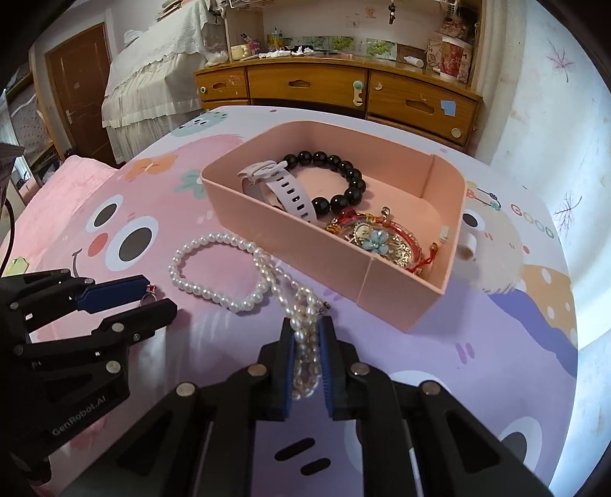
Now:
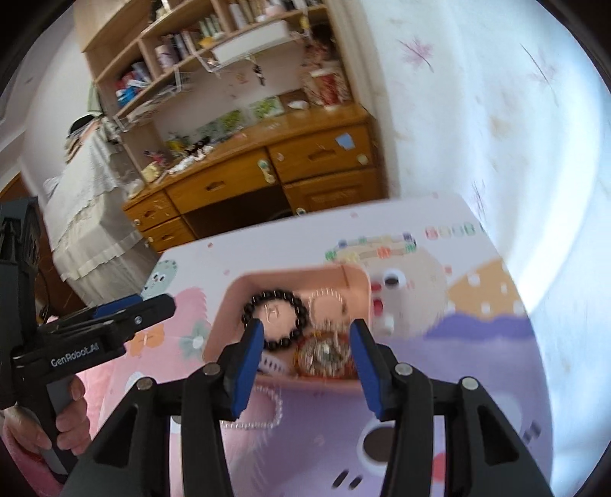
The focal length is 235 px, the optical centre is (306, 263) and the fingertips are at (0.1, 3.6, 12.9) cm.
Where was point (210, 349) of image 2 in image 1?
[213, 169]
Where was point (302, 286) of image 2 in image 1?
[367, 168]
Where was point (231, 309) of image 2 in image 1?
[270, 147]
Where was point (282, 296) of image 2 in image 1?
[339, 164]
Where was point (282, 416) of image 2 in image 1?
[263, 298]
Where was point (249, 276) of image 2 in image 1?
[310, 123]
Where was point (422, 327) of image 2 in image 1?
[493, 283]
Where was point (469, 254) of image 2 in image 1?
[546, 252]
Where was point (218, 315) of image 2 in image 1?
[253, 140]
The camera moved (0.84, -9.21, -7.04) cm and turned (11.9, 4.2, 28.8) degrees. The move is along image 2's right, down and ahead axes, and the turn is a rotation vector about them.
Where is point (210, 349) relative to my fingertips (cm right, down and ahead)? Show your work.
Same point in image 1: (213, 169)
Lens distortion: too large to triangulate
Estimated depth: about 23.6 cm
Right of the camera: about -10.9 cm
Down from the camera: about 9.7 cm
From the fingertips = (right, down, depth) - fingertips = (-10.9, 9.7, 23.6) - (0.1, 3.6, 12.9) = (-11.0, 6.1, 10.7) cm
Between the fingers? no
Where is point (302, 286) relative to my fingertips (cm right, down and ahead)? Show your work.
Same point in image 1: (367, 168)
Lens distortion: too large to triangulate
Estimated depth: about 29.2 cm
Right of the camera = (x - centre x) * depth / focal length = (302 - 306) * 29.2 / 235 = -0.5 cm
Down from the camera = (y - centre y) * depth / focal length = (286 - 263) * 29.2 / 235 = 2.9 cm
From the fingertips = (right, down, depth) - fingertips = (-0.5, 2.9, 29.2) - (0.1, 3.6, 12.9) = (-0.6, -0.7, 16.3) cm
Between the fingers? no
